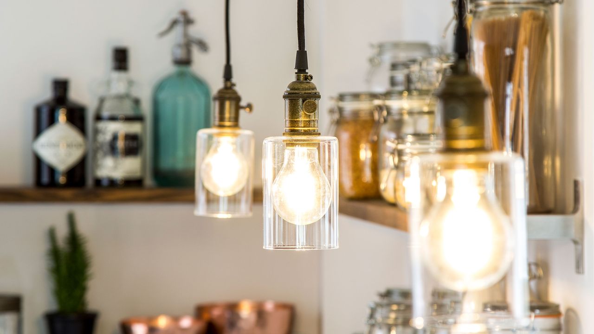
Operator: If I drew a straight line from the antique brass bulb holder located at (462,109) to the dark glass bottle located at (119,131), how long would it be, in feet?
Robot: 3.6
Operator: If I drew a straight line from the surface at (250,246) to the jar of lentils located at (356,145), how long would it be, in feet?
Robot: 1.6
Operator: If I drew a straight line from the surface at (287,281) to the surface at (360,195), how long would it be, in feet?
Robot: 1.6
Operator: the depth at the antique brass bulb holder located at (462,109), in feet?
Robot: 2.9
Operator: Quick one: depth of the jar of lentils located at (356,145), in feet?
Robot: 5.3
Operator: Order the dark glass bottle located at (119,131) and the surface at (360,195) by distance to the camera: which is closest?
Robot: surface at (360,195)
Operator: Distance of the surface at (521,30) from the lens, in feet?
Robot: 4.0
